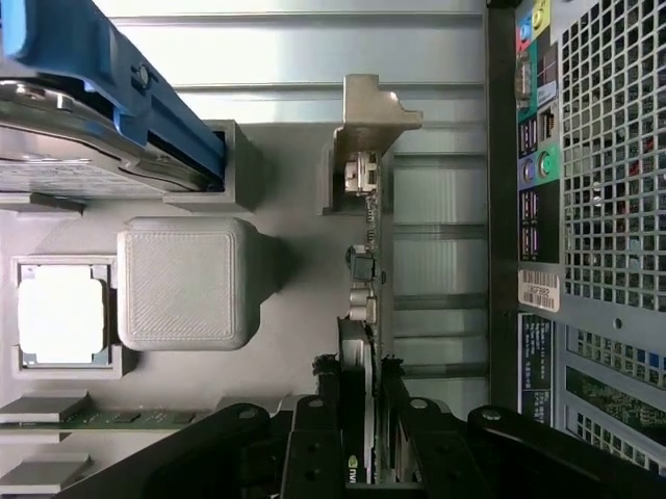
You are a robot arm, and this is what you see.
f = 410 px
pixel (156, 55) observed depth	0.23 m.
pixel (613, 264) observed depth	0.14 m.
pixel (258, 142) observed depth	0.23 m.
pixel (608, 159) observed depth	0.15 m.
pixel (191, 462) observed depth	0.08 m.
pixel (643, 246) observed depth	0.13 m.
